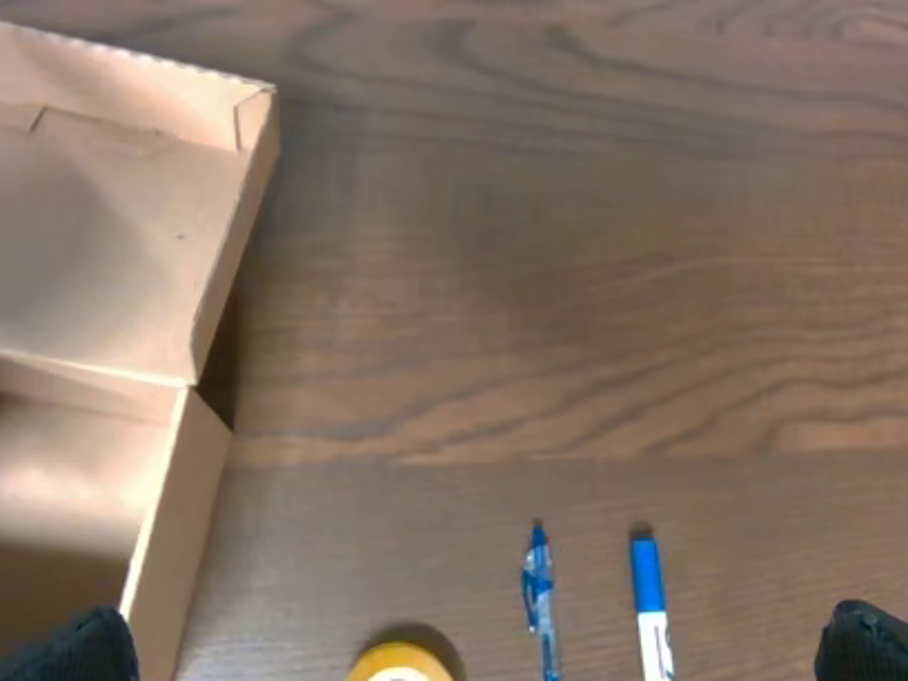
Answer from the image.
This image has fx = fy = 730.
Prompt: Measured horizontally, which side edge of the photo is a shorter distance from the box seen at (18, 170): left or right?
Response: left

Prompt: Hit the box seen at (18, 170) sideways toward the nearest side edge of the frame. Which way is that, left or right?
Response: left

